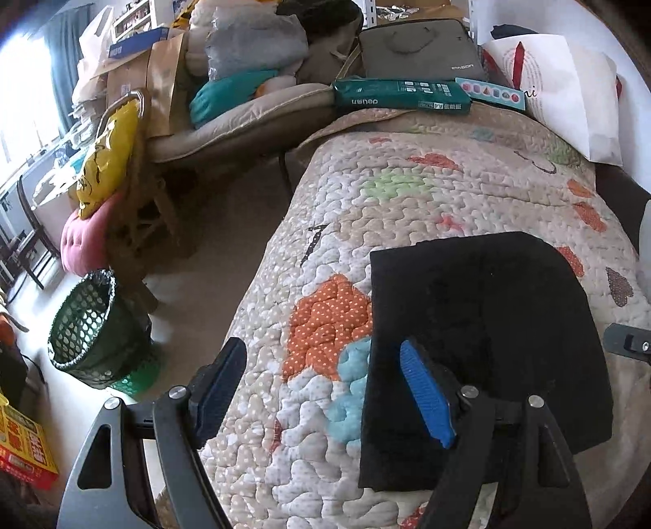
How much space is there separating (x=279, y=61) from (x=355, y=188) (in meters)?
0.57

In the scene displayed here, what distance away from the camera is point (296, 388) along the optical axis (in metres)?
0.17

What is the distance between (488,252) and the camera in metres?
0.15

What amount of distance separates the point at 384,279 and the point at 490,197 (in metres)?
0.27

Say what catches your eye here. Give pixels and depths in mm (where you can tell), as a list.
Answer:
- white paper bag (570,102)
- grey bag (423,53)
- green packet (403,96): 434 mm
- green mesh basket (94,330)
- black pants (488,346): 116 mm
- quilted bed cover (427,195): 292 mm

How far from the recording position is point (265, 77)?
50.9 centimetres

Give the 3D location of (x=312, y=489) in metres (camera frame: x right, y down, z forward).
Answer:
(-0.007, 0.133, 0.112)

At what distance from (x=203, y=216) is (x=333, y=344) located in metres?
0.97

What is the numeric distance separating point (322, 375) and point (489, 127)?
0.64 m

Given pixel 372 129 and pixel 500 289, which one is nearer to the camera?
pixel 500 289

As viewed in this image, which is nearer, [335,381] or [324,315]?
[335,381]

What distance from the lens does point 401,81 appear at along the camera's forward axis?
462mm

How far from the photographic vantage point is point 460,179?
31.6cm

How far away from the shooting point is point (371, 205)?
28.6 cm

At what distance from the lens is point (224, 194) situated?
3.424 feet

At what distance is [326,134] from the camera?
0.47 meters

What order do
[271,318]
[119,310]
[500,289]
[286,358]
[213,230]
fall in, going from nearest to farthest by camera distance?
[500,289], [286,358], [271,318], [119,310], [213,230]

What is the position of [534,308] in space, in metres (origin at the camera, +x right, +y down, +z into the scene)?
(0.135, 0.022, 0.117)
